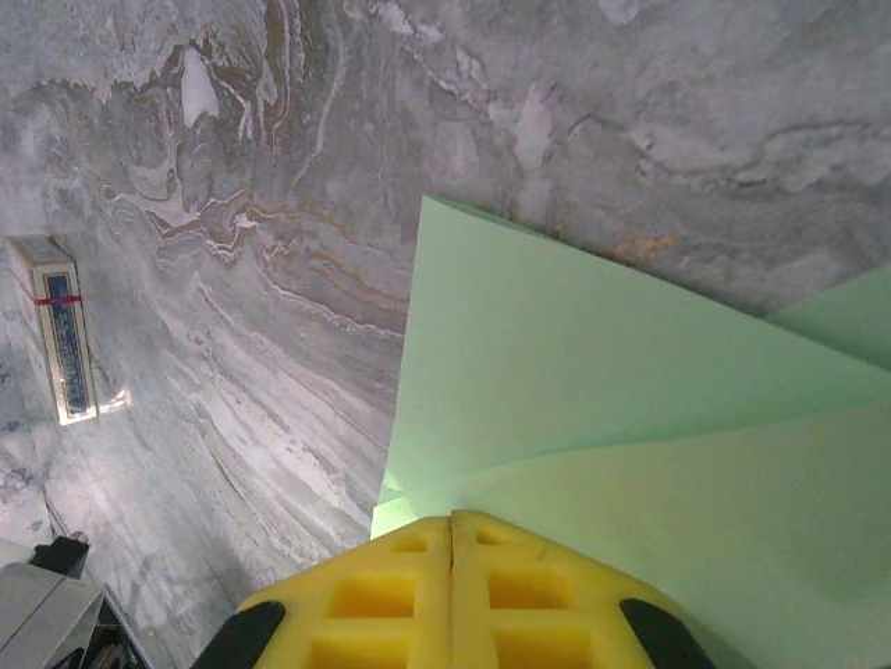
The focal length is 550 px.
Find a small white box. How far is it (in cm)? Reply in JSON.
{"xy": [45, 272], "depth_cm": 25.9}
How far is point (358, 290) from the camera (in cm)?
10.3
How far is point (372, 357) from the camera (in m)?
0.104
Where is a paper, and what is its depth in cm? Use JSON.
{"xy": [546, 347], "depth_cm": 7.4}
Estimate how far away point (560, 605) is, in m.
0.071
